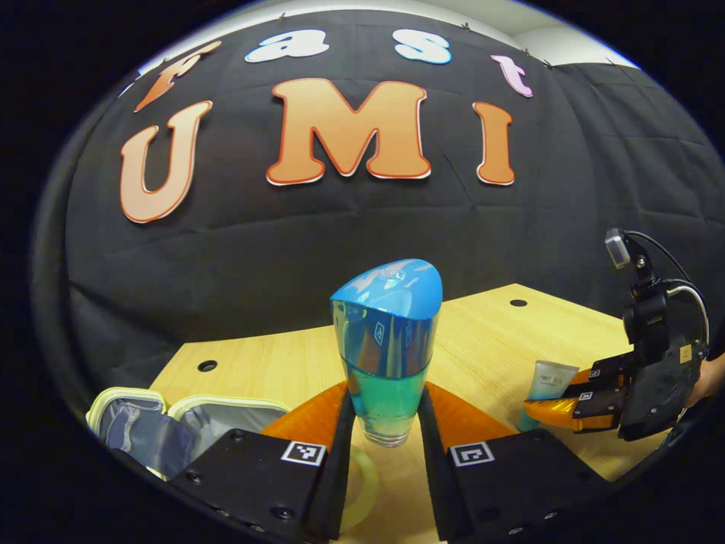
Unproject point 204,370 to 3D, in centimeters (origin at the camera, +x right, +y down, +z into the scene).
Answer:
(-41.7, 27.9, 47.7)

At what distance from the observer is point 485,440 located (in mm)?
62

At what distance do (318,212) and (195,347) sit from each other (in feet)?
1.897

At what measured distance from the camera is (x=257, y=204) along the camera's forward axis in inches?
20.01

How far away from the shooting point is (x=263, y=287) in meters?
0.580

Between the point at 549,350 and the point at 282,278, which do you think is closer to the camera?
the point at 549,350

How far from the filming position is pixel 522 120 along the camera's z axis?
1.846 ft

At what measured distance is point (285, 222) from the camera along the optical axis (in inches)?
21.28

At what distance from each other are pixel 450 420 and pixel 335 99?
2.226 ft

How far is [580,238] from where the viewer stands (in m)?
0.676

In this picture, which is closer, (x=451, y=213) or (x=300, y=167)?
(x=300, y=167)

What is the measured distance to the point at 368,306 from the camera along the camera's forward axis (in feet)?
0.236

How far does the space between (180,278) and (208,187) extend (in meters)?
0.274

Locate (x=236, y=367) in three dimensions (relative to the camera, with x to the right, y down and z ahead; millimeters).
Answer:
(-321, 262, 499)

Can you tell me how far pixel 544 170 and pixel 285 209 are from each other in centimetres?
90.5

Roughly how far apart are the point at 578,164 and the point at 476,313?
0.849 m

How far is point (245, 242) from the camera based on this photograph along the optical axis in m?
0.532

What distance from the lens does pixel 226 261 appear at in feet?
1.757

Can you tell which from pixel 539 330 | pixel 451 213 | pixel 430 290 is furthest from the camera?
pixel 451 213

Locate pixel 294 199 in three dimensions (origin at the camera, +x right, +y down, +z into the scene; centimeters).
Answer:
(-16.2, -18.9, 52.7)

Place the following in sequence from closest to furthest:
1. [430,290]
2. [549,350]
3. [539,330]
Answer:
1. [430,290]
2. [549,350]
3. [539,330]

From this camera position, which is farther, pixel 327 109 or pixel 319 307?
pixel 319 307

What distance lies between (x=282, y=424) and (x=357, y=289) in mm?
78
